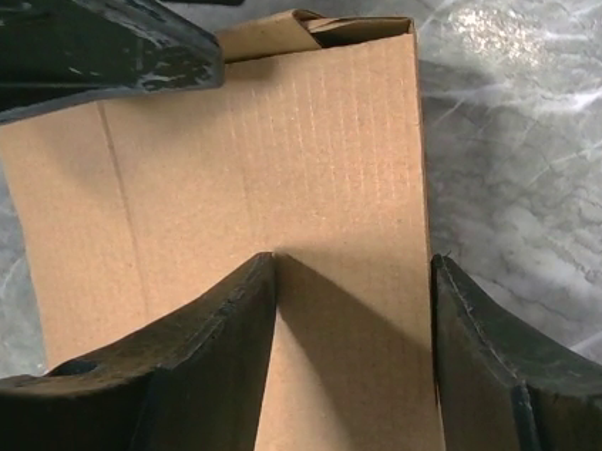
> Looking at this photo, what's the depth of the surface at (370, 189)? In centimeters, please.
around 13.2 centimeters
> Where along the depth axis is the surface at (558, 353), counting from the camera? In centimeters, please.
around 7.9 centimeters
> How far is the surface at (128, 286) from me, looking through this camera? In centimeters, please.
around 17.7 centimeters
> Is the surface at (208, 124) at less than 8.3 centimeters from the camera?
nope
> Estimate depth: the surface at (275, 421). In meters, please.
around 0.154 meters
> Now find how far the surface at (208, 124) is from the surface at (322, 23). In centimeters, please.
around 4.2 centimeters
